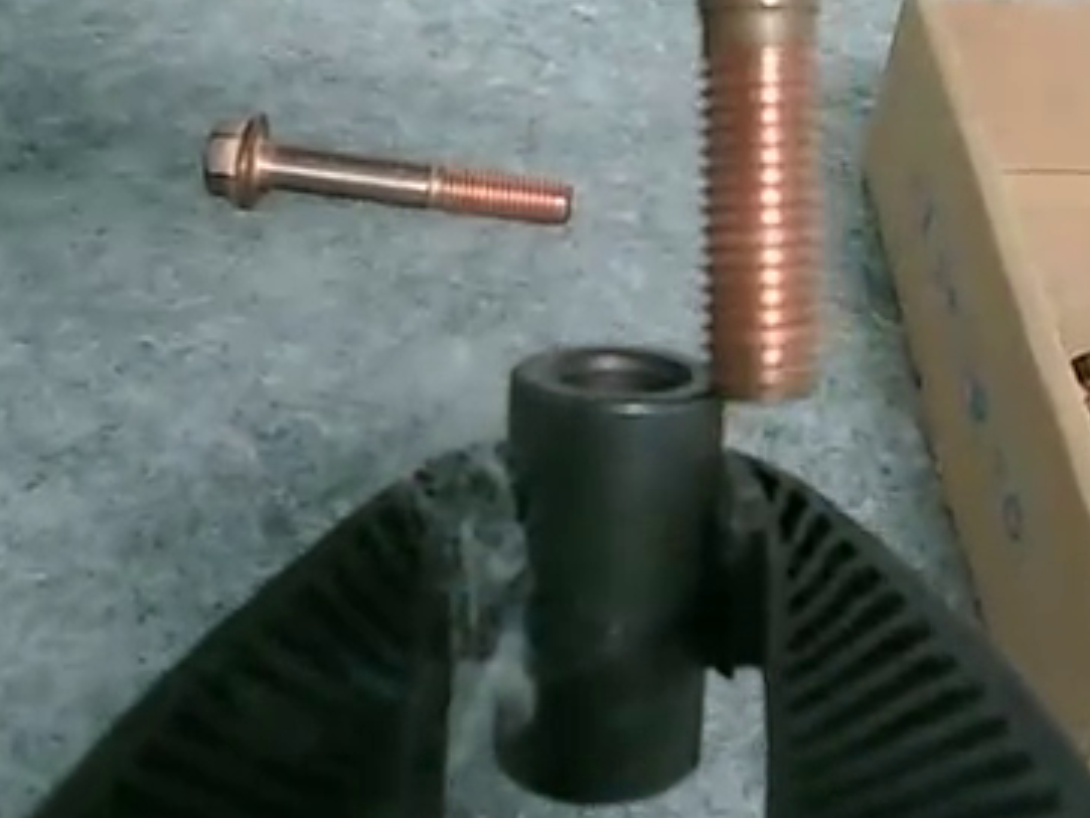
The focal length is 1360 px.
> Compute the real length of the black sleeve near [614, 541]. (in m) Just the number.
0.038
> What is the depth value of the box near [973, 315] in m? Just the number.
0.240
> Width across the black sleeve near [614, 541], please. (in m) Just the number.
0.016
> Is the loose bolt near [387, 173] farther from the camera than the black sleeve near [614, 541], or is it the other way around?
loose bolt
